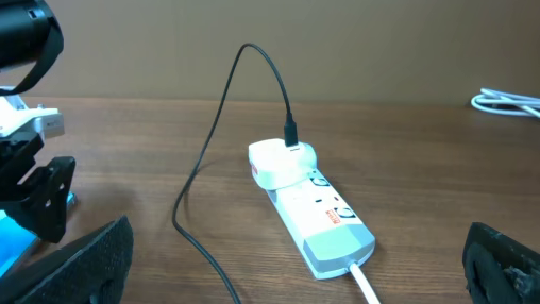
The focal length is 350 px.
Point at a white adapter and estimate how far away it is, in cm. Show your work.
Pixel: (279, 162)
Edge pixels: (282, 219), (333, 187)
Size in the image = √((333 - 282)² + (219 - 187)²) = 60 px
True size ≈ 6.5 cm
Depth = focal length · true size / size in the image = 350 · 6.5 / 60 = 37.9 cm
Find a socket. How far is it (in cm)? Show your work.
Pixel: (313, 208)
Edge pixels: (281, 219), (333, 187)
Size in the image = √((333 - 281)² + (219 - 187)²) = 61 px
True size ≈ 6.5 cm
Depth = focal length · true size / size in the image = 350 · 6.5 / 61 = 37.3 cm
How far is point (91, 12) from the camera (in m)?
0.589
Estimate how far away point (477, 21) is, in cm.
58.2
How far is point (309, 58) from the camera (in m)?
0.617
